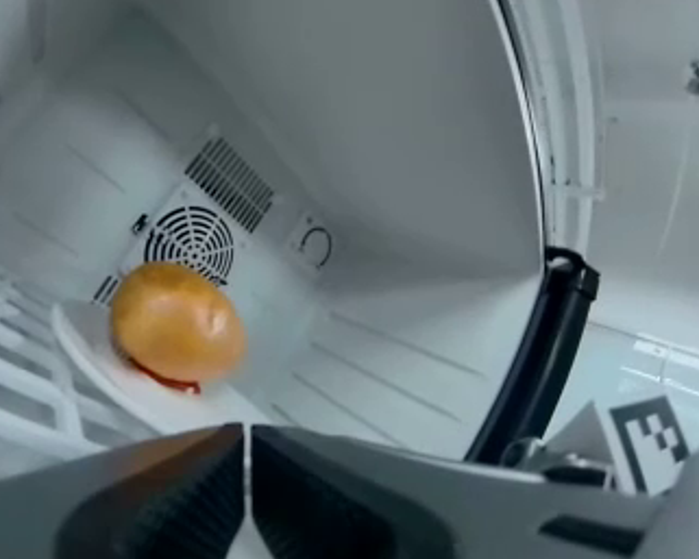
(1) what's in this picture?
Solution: A tilted view into a white fridge-like compartment with a round golden bun-like item on a white plate, vents on the back wall, and dark gripper fingers at the bottom.
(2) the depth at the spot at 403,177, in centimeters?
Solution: 26.3 centimeters
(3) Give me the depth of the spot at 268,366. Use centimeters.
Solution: 34.6 centimeters
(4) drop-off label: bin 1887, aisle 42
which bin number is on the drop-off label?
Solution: bin 1887
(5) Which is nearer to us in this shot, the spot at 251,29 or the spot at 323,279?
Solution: the spot at 251,29
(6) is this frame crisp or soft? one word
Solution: Soft
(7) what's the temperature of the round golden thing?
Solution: Can't tell its temperature from a photo.
